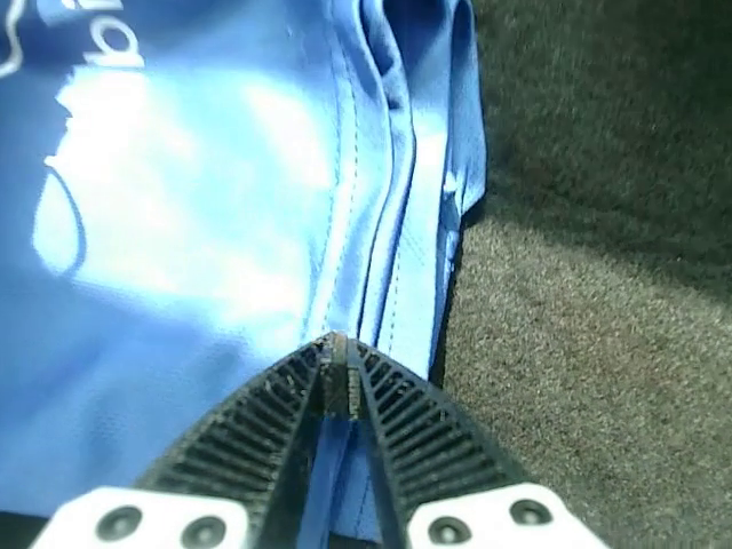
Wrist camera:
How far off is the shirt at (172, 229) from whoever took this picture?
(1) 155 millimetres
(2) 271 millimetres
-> (1)
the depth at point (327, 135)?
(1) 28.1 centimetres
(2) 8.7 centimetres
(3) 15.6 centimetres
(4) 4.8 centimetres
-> (3)
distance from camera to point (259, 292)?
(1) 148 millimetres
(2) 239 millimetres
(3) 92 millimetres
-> (1)
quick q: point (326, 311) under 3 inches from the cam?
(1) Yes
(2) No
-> (2)
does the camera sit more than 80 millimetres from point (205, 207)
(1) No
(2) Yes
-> (2)
